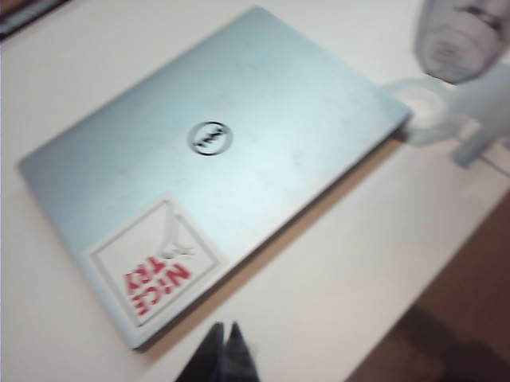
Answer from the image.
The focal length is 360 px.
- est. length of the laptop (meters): 0.318
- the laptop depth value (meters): 0.332
